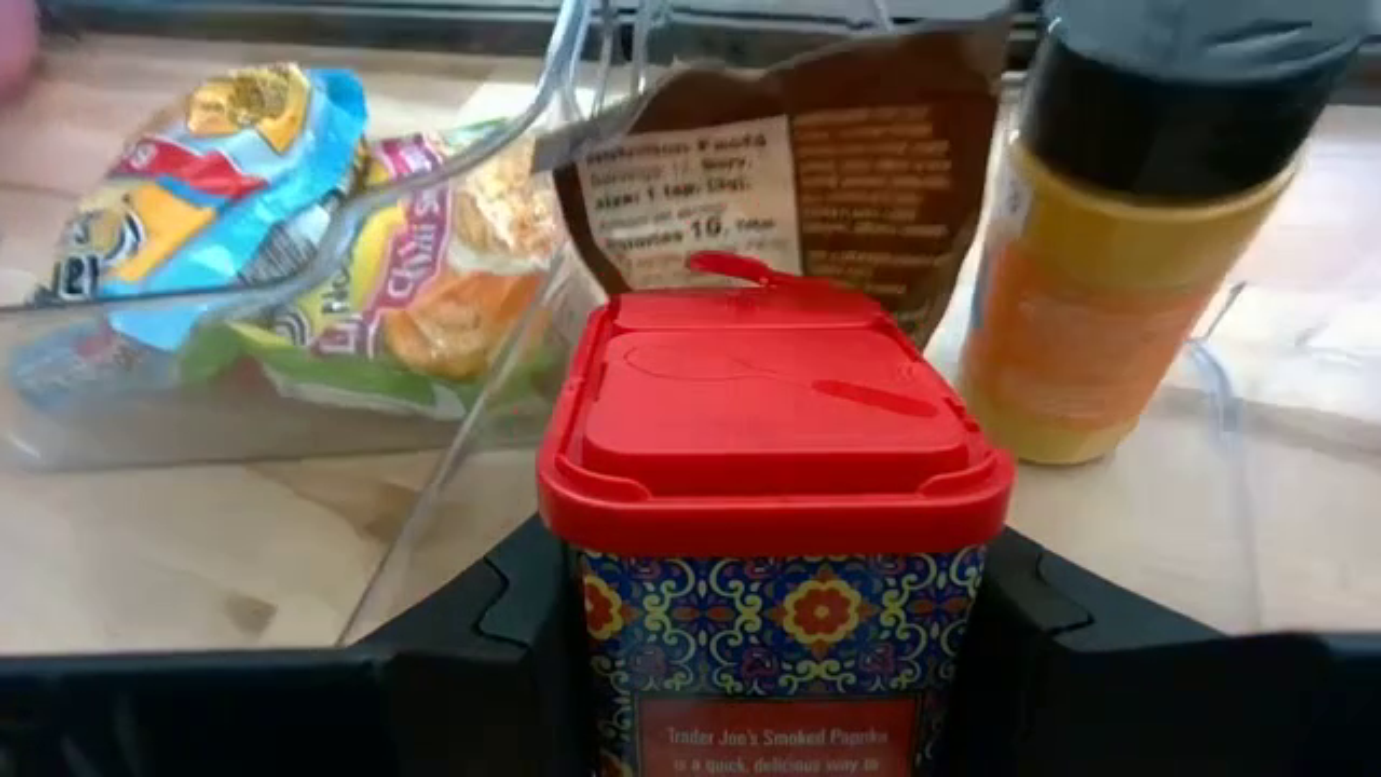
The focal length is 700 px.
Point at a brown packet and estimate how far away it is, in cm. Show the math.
Position in the image: (803, 165)
Edges: (600, 116), (983, 180)
Apparent size = √((983 − 600)² + (180 − 116)²) = 388 px
Real size ≈ 6.0 cm
Distance = focal length × real size ÷ apparent size = 700 × 6.0 ÷ 388 = 10.8 cm
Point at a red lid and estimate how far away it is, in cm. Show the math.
Position in the image: (764, 434)
Edges: (557, 405), (961, 405)
Apparent size = 961 − 557 = 404 px
Real size ≈ 4.3 cm
Distance = focal length × real size ÷ apparent size = 700 × 4.3 ÷ 404 = 7.5 cm
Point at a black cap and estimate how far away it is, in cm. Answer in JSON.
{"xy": [1168, 139], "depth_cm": 10.9}
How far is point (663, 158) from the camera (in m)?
0.108
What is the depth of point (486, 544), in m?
0.201
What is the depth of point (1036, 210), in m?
0.129
